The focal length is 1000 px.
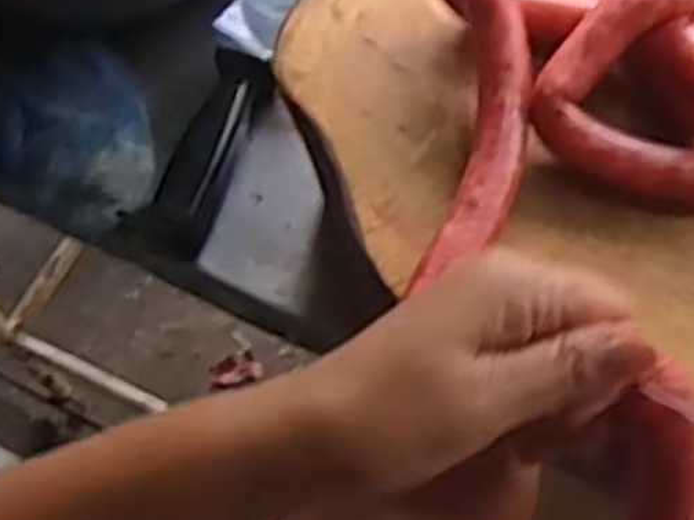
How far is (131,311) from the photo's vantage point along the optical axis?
54.16 inches

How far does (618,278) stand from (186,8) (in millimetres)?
330

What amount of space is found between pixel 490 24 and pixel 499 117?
0.146 ft

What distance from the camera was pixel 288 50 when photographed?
1.702 ft

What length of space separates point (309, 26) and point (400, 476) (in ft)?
0.995

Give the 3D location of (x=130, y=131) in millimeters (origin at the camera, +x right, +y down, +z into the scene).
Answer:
(-126, -75, 608)

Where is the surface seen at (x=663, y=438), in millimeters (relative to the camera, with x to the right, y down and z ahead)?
(102, 58, 312)

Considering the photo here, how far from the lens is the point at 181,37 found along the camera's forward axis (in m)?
0.643

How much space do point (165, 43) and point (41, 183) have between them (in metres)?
0.119

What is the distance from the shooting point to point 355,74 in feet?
1.683

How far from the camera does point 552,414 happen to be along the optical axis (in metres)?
0.295

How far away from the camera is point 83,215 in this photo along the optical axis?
589mm

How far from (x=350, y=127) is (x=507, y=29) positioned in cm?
8.9

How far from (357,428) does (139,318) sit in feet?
3.721

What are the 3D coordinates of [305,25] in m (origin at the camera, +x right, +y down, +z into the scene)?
(-0.020, -0.120, 0.525)

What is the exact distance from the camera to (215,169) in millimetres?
567

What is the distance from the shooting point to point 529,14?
479 millimetres

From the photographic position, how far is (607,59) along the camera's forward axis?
461mm
